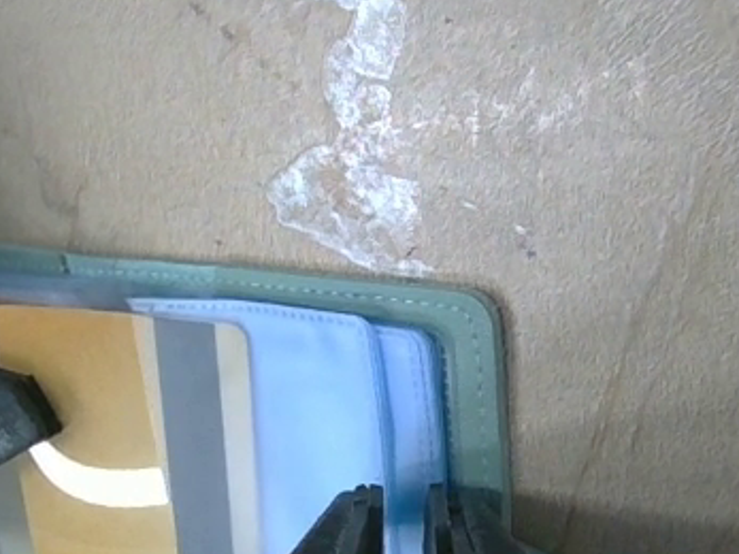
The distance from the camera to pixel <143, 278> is 19 centimeters.
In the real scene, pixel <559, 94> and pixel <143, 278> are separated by 10 centimeters, point to point.
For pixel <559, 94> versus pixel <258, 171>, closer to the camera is pixel <559, 94>.
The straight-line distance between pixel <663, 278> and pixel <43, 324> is 13 centimeters.
